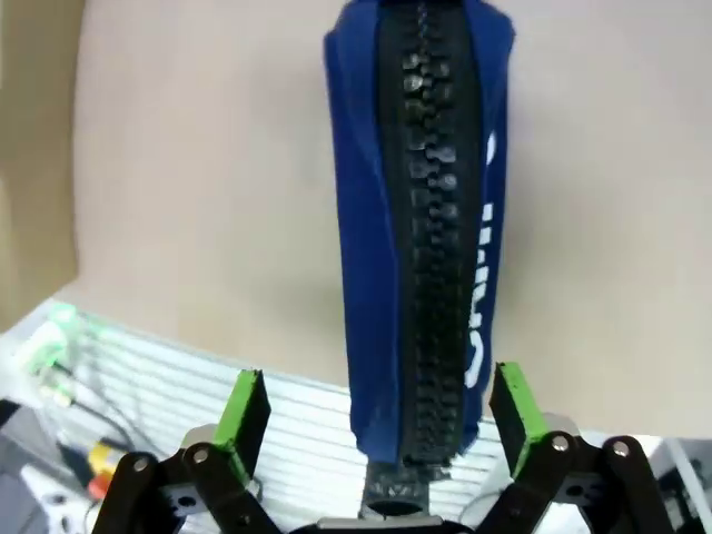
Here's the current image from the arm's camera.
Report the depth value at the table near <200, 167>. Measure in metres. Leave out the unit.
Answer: 0.207
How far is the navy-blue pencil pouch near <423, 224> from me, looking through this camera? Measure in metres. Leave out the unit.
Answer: 0.110
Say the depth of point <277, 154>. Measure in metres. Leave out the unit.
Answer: 0.199
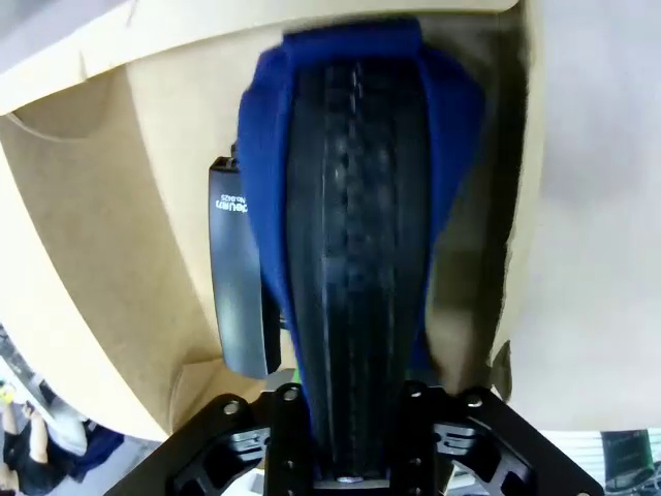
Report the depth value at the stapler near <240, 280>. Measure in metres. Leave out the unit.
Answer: 0.168
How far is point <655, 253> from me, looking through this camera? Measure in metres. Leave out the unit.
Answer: 0.137
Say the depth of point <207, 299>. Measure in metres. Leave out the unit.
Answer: 0.240
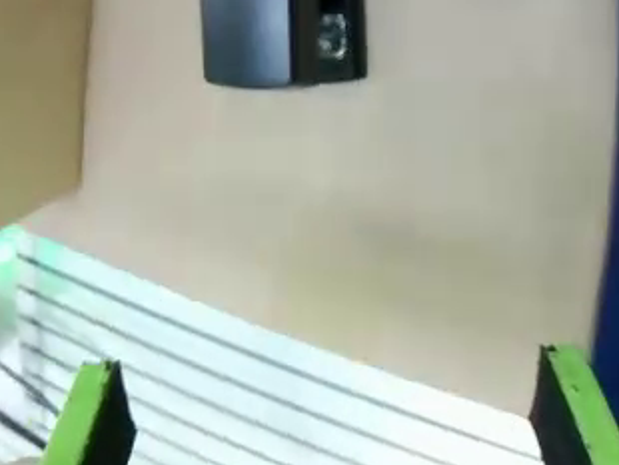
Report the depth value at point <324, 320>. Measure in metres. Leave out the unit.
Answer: 0.273
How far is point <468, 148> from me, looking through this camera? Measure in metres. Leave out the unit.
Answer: 0.224
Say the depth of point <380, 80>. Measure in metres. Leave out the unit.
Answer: 0.225
